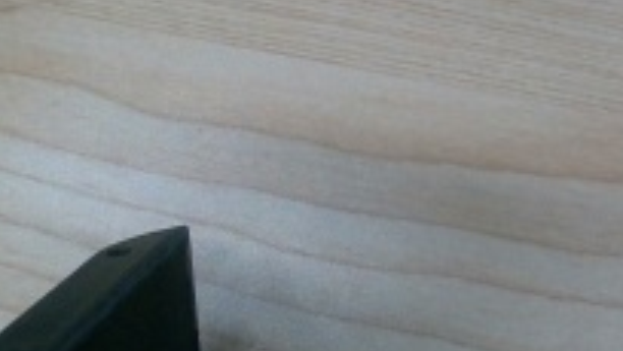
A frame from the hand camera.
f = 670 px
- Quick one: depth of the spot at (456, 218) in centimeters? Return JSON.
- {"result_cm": 11.0}
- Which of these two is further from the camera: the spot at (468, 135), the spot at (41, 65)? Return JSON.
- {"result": "spot at (41, 65)"}
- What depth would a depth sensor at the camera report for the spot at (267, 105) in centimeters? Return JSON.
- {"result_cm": 12.8}
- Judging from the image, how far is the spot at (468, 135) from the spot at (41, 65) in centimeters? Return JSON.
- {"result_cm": 8.4}
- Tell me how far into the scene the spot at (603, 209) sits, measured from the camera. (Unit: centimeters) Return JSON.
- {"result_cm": 10.8}
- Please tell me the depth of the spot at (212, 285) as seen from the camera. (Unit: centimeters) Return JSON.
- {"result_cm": 10.9}
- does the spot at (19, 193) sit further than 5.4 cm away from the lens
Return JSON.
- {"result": true}
